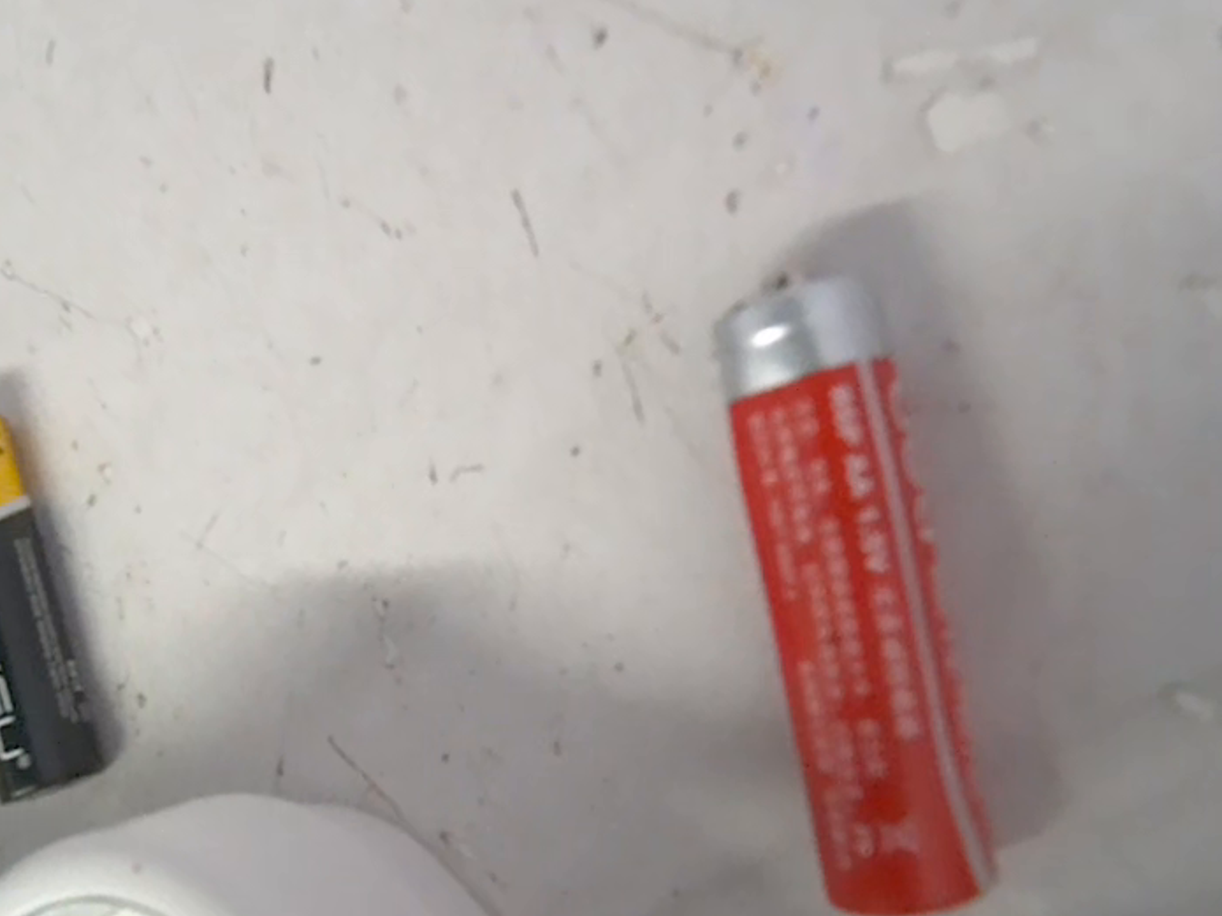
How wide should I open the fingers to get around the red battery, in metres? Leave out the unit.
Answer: 0.013
